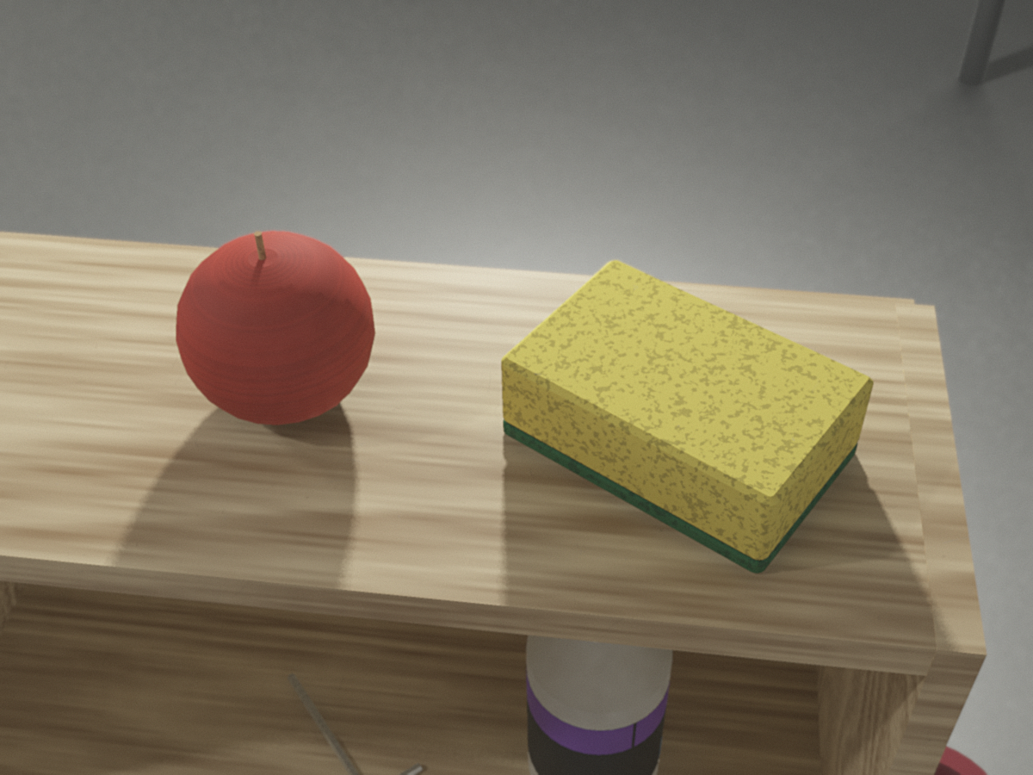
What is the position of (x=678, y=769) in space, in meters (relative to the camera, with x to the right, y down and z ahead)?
(0.074, 0.174, 0.582)

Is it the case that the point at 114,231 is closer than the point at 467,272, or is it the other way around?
the point at 467,272

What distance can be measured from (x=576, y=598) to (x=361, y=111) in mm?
1052

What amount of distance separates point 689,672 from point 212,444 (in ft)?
0.92

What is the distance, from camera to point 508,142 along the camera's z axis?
4.343 feet

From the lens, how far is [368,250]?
1.20 meters

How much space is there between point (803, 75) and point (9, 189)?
849 mm

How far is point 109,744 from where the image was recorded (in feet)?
1.95

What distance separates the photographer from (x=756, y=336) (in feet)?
1.41

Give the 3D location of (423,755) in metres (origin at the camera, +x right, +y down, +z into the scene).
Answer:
(-0.043, 0.170, 0.588)

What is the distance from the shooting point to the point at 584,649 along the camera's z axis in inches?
19.59

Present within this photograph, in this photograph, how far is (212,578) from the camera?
16.04 inches

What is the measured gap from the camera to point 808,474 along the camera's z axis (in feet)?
1.30

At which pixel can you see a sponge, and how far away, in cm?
(685,411), 40.5 cm

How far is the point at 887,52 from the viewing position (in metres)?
1.44

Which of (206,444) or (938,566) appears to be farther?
(206,444)

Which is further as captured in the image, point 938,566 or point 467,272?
point 467,272
